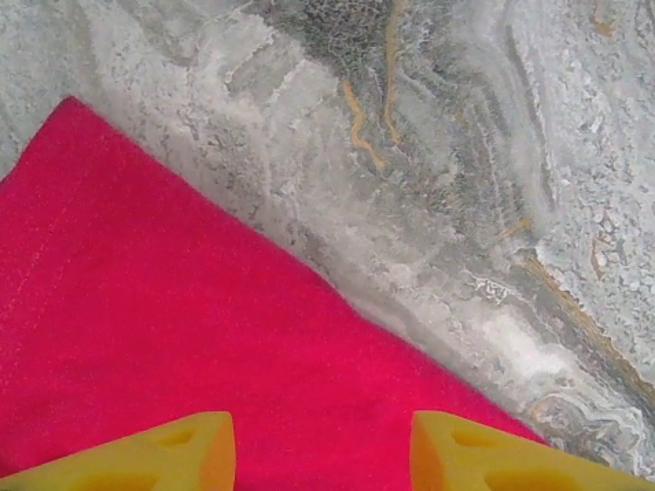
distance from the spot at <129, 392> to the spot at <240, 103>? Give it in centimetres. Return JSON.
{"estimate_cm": 9}
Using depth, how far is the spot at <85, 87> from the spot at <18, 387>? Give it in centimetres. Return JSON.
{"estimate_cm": 8}
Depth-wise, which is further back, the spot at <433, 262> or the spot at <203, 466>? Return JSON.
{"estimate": "spot at <433, 262>"}
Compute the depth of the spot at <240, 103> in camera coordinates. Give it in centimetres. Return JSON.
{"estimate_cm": 15}
